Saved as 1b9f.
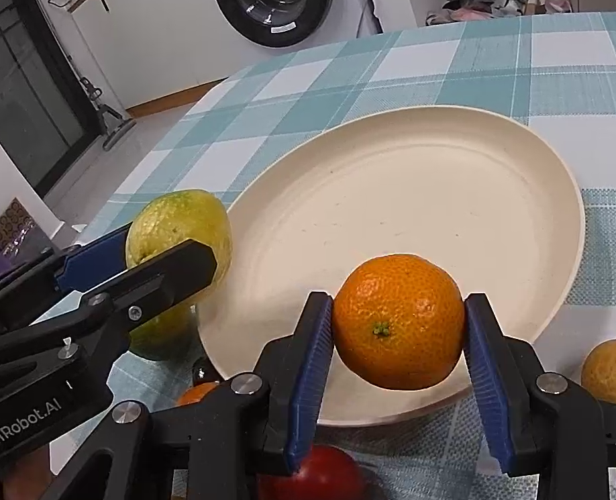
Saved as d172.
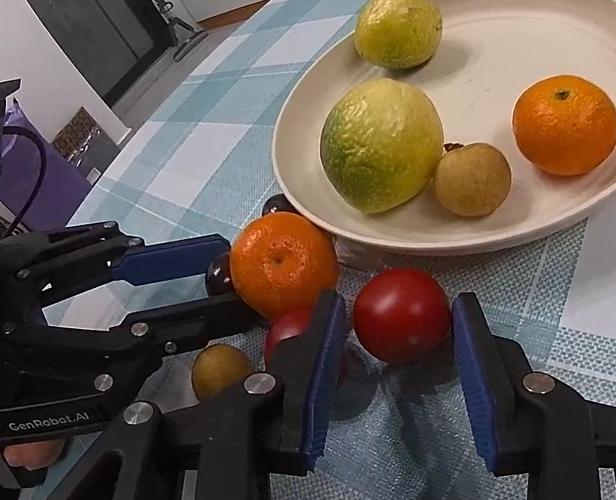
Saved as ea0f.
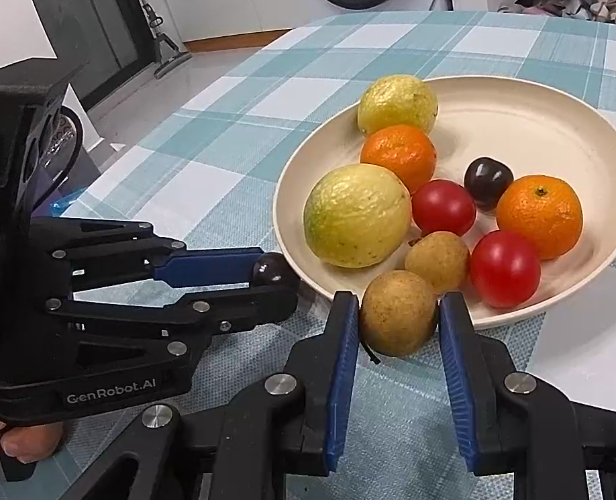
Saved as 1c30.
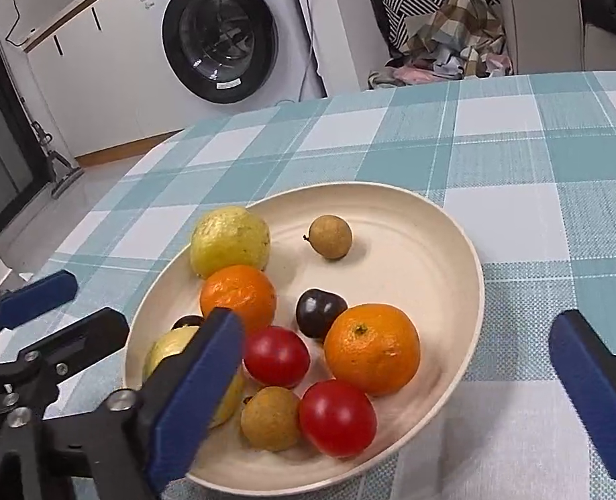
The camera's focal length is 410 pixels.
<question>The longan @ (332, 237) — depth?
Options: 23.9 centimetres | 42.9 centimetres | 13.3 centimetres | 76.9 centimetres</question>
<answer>23.9 centimetres</answer>
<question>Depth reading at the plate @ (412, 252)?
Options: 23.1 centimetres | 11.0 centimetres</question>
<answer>23.1 centimetres</answer>
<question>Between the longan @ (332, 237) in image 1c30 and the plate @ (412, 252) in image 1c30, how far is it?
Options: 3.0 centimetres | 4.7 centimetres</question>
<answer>4.7 centimetres</answer>
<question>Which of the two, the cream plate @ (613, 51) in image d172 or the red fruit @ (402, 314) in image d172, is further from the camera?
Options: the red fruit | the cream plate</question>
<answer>the cream plate</answer>
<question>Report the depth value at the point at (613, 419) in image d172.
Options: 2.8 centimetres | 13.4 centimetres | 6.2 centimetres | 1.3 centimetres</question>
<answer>6.2 centimetres</answer>
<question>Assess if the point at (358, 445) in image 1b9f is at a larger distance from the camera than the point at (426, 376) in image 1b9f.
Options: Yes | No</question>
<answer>Yes</answer>
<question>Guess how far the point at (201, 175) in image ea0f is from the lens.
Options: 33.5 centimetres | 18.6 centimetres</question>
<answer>33.5 centimetres</answer>
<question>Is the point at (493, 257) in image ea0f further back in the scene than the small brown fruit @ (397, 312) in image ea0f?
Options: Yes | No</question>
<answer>Yes</answer>
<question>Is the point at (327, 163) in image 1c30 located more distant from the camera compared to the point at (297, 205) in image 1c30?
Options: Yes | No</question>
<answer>Yes</answer>
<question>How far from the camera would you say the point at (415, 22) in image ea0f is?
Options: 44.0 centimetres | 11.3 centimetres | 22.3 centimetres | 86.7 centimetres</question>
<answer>44.0 centimetres</answer>
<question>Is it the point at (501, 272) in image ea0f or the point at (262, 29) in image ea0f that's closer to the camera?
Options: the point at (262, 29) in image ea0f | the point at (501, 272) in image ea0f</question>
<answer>the point at (501, 272) in image ea0f</answer>
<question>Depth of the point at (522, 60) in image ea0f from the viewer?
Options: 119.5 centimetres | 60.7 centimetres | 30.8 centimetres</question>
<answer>30.8 centimetres</answer>
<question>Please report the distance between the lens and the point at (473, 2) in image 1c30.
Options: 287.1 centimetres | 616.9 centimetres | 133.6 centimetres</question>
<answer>133.6 centimetres</answer>
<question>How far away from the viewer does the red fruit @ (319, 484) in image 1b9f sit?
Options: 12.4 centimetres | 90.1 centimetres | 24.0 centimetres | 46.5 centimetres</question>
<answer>12.4 centimetres</answer>
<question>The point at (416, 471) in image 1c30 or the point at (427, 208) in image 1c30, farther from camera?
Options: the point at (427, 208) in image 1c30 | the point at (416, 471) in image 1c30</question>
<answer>the point at (427, 208) in image 1c30</answer>
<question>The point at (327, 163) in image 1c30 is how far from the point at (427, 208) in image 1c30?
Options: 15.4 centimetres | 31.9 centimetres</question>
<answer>15.4 centimetres</answer>
